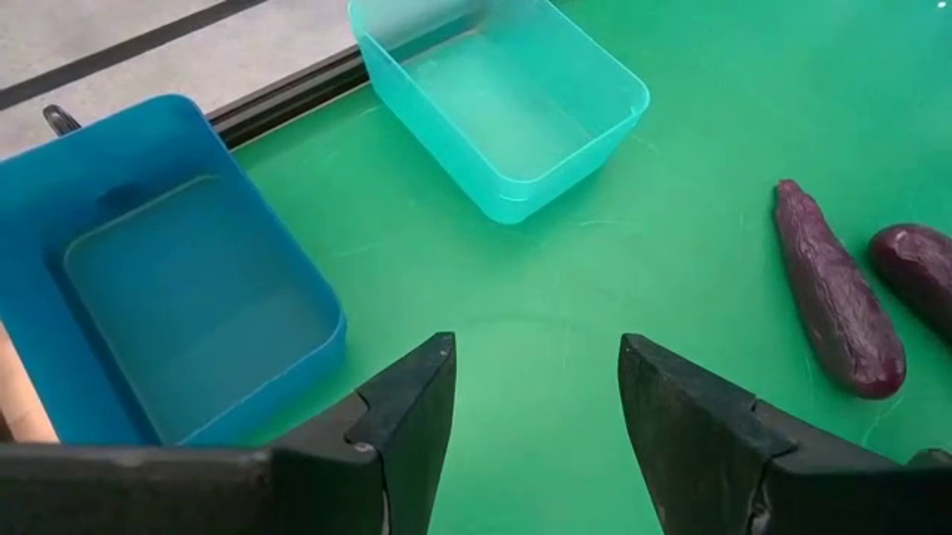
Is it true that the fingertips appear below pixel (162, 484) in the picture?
No.
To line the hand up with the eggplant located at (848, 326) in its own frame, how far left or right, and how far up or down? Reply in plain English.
Shift 0.217 m right and 0.077 m down.
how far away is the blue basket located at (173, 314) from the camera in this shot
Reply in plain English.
The depth is 0.281 m.
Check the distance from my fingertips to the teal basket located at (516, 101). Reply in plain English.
I estimate 0.308 m.
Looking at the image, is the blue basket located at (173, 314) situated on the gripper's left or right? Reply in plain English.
Pretty sure it's left.
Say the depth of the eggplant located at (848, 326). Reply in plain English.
It's 0.294 m away.
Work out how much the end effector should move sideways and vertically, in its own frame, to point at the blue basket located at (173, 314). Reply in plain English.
Move 0.191 m left and 0.064 m down.
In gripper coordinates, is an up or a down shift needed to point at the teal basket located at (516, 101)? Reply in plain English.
Move the gripper up.
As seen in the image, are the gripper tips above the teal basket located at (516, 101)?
No.
